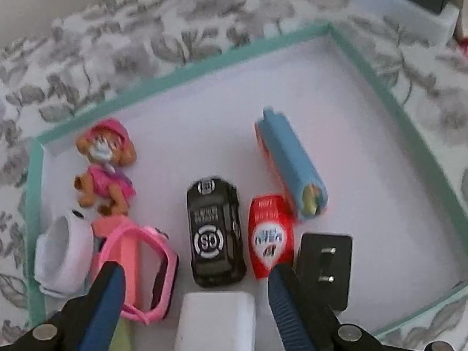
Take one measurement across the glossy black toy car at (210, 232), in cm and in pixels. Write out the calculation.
Physical span ≈ 3.3 cm
Edges: (190, 235), (241, 229)
Span in the image = sqrt((241 - 190)^2 + (235 - 229)^2) = 51 px
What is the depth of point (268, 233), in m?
0.190
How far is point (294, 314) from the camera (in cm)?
8.5
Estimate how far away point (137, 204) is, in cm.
25.1
